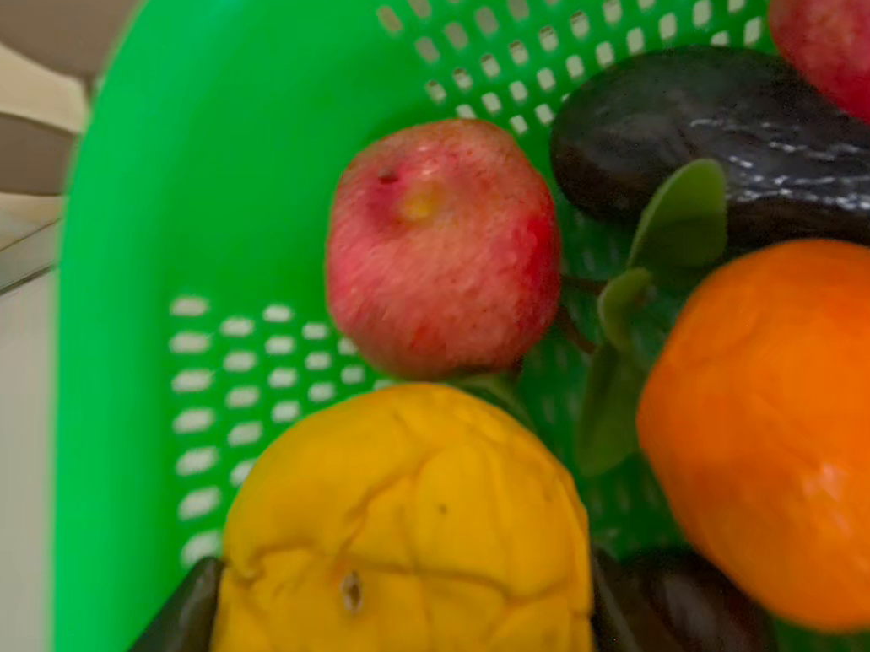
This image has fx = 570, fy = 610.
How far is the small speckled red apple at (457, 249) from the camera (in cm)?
12.9
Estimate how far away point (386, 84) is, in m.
0.14
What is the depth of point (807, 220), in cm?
11.1
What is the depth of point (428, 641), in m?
0.07
